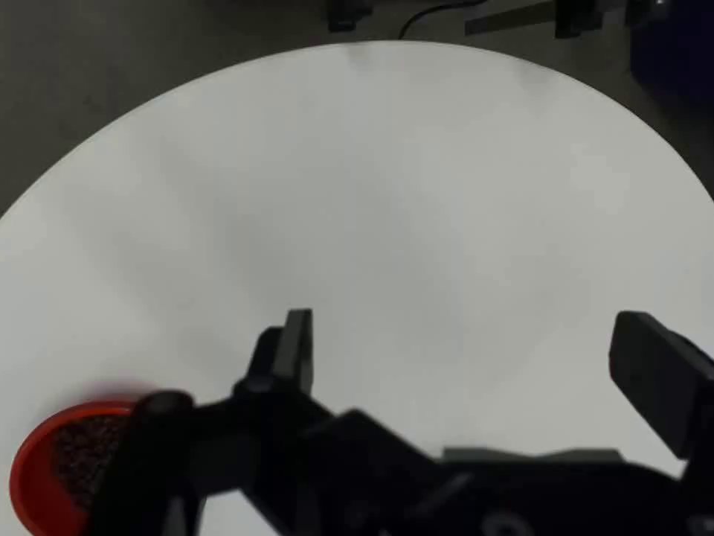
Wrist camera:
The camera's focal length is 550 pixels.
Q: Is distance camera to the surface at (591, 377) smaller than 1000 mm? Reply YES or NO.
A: YES.
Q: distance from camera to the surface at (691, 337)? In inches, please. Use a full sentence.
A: The camera sees the surface at (691, 337) at a depth of 24.1 in.
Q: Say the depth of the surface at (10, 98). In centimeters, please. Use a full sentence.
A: Relative to the camera, the surface at (10, 98) sits at a depth of 119.4 cm.
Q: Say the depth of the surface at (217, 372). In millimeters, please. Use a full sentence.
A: From where the picture was taken, the surface at (217, 372) is about 538 mm away.
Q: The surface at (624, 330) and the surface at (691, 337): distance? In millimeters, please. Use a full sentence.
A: distance from the surface at (624, 330) to the surface at (691, 337) is roughly 551 mm
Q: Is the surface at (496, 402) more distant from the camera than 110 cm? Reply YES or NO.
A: NO.
